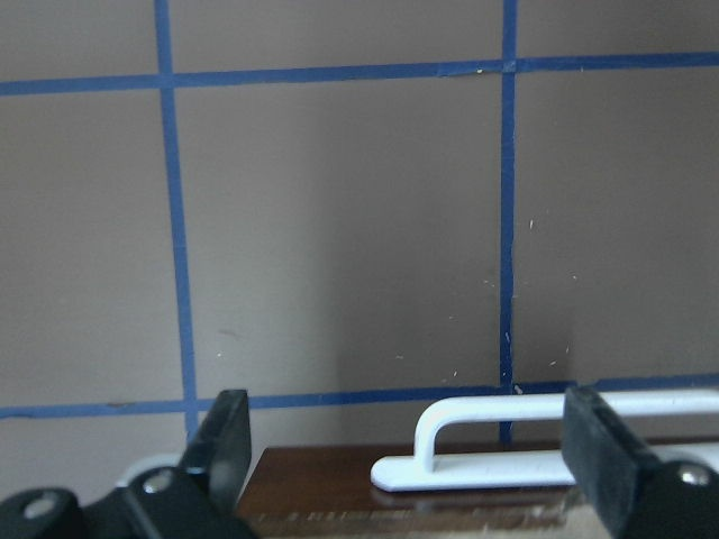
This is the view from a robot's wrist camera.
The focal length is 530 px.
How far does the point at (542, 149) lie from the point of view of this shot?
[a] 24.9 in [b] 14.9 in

[b] 14.9 in

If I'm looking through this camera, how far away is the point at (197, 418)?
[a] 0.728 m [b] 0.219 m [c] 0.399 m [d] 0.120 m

[c] 0.399 m

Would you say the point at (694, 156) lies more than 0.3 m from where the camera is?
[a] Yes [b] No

[a] Yes

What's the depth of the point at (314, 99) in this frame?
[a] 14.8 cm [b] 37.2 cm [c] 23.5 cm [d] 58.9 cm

[b] 37.2 cm

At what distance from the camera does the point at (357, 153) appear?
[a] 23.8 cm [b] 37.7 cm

[b] 37.7 cm

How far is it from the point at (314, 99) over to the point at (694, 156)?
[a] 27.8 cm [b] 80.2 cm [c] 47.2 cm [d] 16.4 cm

[a] 27.8 cm

